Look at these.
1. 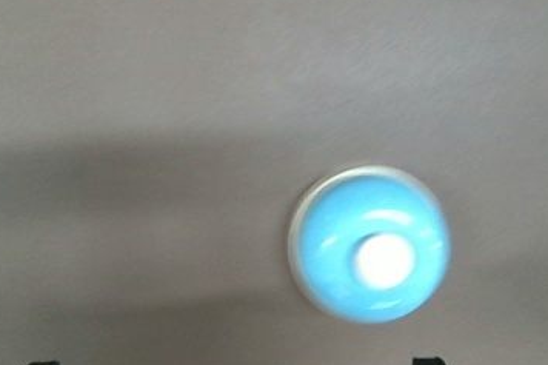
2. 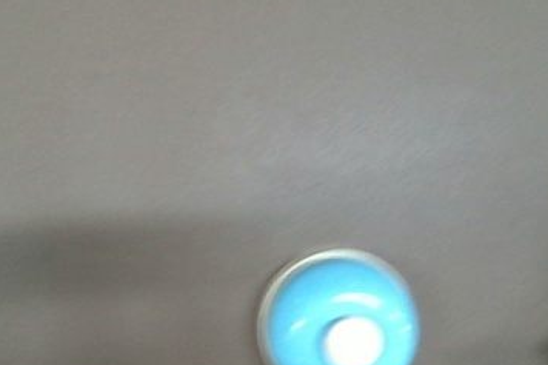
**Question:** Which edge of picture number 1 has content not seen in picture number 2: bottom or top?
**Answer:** bottom

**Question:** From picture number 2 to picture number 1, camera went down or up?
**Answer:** down

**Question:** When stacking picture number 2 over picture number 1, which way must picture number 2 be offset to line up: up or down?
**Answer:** up

